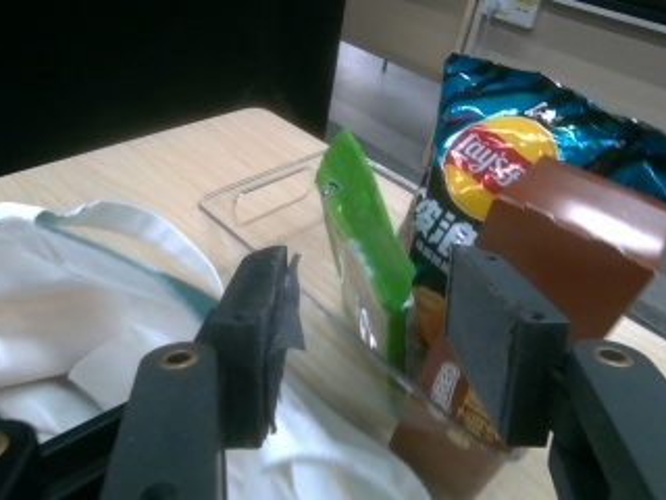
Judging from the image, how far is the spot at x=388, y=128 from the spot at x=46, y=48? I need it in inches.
~54.5 inches

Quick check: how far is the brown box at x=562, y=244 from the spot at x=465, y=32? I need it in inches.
~61.0 inches

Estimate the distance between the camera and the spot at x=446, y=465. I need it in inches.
~9.6 inches

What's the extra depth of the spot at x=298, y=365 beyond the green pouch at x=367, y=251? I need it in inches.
~4.2 inches

